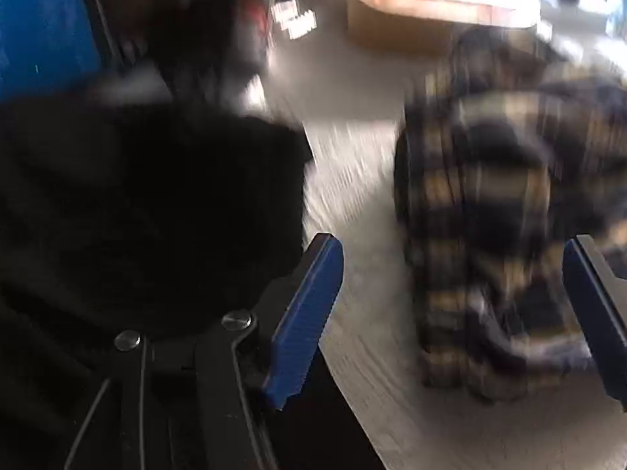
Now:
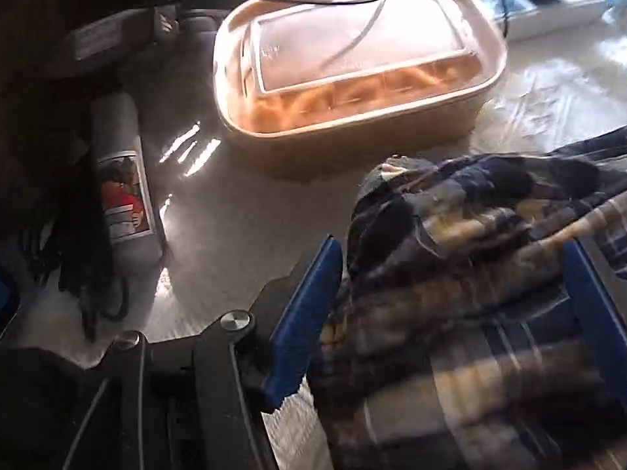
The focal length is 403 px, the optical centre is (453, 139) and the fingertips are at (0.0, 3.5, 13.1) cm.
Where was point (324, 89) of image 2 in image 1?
out of view
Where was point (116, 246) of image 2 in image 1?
[233, 43]
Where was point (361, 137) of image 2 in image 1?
[430, 34]
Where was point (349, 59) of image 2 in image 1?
out of view
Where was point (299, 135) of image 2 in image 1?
[394, 15]
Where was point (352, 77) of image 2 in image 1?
out of view
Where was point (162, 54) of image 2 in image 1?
out of view
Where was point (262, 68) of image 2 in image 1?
out of view
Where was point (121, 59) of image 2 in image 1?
out of view
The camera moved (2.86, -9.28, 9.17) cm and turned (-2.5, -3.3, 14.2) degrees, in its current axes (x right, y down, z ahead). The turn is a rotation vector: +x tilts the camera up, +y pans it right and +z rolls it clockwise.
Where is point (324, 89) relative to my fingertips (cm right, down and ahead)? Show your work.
In image 1: out of view, so can't triangulate
Depth ≈ 20.0 cm
Right of the camera ≈ -6.7 cm
Down from the camera ≈ -2.6 cm
Offset = (right, down, depth) - fingertips = (-6.7, -2.6, 20.0) - (0.0, 3.5, 13.1) = (-6.7, -6.1, 6.9) cm
Between the fingers? no
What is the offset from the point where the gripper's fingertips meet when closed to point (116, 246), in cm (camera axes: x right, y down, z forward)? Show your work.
In image 1: (233, 43)
Lens distortion: too large to triangulate
Depth ≈ 14.7 cm
Right of the camera ≈ -17.3 cm
Down from the camera ≈ 5.5 cm
Offset = (right, down, depth) - fingertips = (-17.3, 5.5, 14.7) - (0.0, 3.5, 13.1) = (-17.3, 2.0, 1.6) cm
Between the fingers? no
